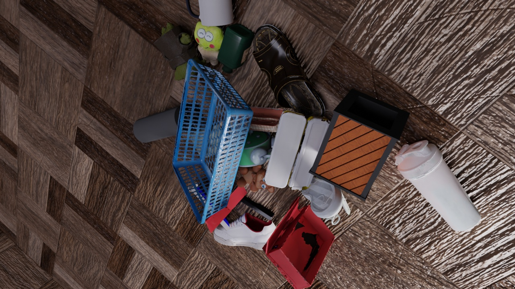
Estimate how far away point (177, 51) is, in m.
0.963
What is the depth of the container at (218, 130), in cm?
96.1
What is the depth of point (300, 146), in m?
0.904
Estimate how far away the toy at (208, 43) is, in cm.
96.7
